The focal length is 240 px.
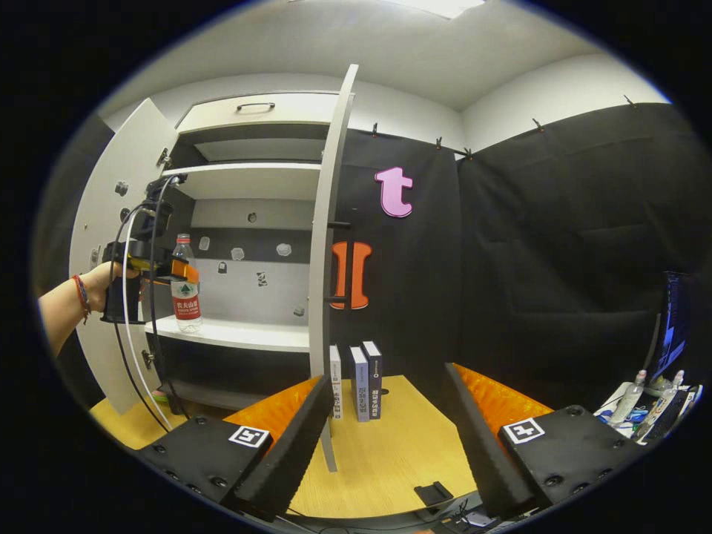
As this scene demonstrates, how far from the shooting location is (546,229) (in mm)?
762

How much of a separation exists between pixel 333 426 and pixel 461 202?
1.33 metres

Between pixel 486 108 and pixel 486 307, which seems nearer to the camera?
pixel 486 307

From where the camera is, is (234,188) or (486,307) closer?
(234,188)

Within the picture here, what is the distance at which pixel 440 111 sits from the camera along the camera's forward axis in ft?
5.76

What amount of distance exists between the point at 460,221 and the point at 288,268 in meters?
0.92

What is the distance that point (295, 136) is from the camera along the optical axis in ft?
2.07

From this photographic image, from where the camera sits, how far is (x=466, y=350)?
1077mm

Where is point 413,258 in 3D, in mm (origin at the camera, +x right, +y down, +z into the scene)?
(272, -47, 1098)

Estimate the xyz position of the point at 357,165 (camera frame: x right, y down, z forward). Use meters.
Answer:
(-0.002, -0.568, 1.078)

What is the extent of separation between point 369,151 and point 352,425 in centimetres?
135.9

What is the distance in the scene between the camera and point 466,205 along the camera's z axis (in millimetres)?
1172

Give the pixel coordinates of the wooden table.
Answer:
(389, 460)

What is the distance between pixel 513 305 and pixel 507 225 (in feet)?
1.43

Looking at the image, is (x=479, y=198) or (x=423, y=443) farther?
(x=479, y=198)

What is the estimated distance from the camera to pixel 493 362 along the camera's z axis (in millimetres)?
924

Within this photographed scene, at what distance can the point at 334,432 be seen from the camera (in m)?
0.56

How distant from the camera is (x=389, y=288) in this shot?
106.9 cm

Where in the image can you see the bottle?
(186, 285)
